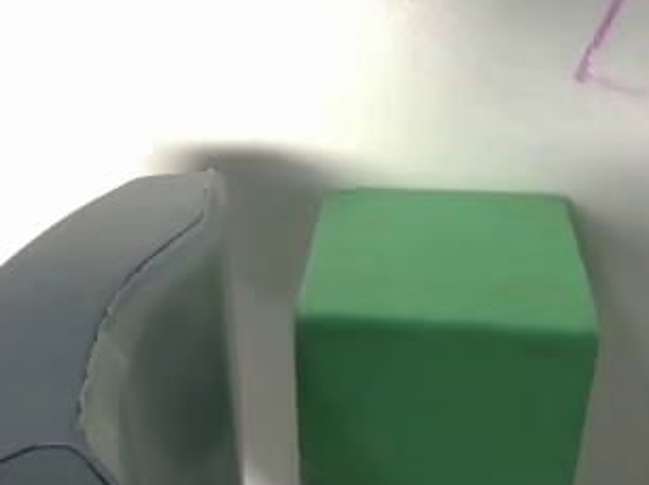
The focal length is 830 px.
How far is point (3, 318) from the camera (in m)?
0.093
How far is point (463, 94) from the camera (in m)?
0.133
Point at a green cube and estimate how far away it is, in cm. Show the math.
Position in the image: (444, 308)
Opposite edges: (296, 354), (592, 368)
Size in the image = √((592 − 296)² + (368 − 354)²) = 296 px
Real size ≈ 3.9 cm
Depth = focal length × real size / size in the image = 830 × 3.9 / 296 = 10.9 cm
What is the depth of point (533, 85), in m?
0.130
